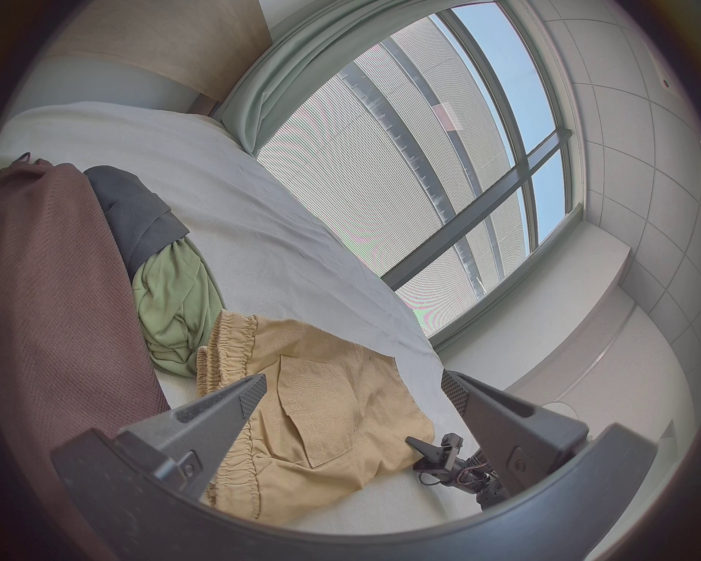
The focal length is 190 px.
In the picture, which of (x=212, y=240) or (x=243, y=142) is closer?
(x=212, y=240)

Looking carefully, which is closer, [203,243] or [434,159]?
[203,243]

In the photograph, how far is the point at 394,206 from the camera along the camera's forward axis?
1227 mm

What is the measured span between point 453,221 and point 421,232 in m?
0.292

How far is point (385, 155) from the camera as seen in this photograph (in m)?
0.999

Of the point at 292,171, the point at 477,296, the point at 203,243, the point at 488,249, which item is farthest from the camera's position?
the point at 477,296

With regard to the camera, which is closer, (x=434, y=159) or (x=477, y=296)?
(x=434, y=159)

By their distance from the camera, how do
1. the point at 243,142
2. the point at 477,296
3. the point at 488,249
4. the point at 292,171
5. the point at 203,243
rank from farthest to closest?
the point at 477,296 → the point at 488,249 → the point at 292,171 → the point at 243,142 → the point at 203,243

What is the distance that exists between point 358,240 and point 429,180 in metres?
0.661

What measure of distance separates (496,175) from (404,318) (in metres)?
1.420

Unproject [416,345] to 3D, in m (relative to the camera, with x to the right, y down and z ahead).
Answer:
(0.345, 0.332, 0.920)

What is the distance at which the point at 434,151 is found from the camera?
1028mm

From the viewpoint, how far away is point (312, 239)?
0.685 metres

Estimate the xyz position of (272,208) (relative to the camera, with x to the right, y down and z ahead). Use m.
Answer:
(-0.245, -0.232, 0.552)

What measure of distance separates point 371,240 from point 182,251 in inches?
49.78

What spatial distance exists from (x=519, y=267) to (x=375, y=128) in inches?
76.47

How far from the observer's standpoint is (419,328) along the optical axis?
134.9 cm

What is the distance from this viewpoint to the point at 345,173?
102.4 cm

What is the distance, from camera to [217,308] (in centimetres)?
17.3

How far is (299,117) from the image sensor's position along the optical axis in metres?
0.766

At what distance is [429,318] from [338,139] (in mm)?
1712

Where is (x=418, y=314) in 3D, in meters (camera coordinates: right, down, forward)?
(0.658, 0.319, 1.745)

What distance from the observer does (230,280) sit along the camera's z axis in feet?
0.814
